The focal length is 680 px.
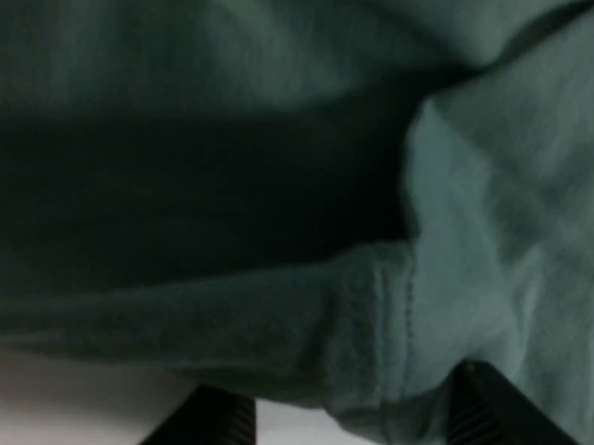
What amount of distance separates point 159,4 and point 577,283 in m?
0.095

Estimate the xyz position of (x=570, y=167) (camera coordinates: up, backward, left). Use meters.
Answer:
(0.010, -0.124, -0.051)

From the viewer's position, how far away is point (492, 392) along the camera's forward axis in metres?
0.099

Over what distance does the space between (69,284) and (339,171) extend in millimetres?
45

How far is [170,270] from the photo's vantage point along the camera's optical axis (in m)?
0.107

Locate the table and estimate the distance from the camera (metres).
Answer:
[5,412], 0.103 metres

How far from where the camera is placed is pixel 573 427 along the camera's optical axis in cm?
14.7

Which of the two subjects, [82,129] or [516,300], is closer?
[82,129]

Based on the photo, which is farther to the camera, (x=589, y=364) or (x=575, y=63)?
(x=589, y=364)

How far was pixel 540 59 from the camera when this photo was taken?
115 mm

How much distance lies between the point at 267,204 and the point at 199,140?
0.015 meters

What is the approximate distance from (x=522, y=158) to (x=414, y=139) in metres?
0.023

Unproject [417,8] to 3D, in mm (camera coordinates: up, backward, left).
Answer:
(33, -104, -19)

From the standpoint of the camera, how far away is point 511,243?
0.127m

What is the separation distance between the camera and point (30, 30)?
9.3cm

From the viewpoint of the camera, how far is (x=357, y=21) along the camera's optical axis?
10.4 centimetres

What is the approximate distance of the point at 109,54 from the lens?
0.096 m
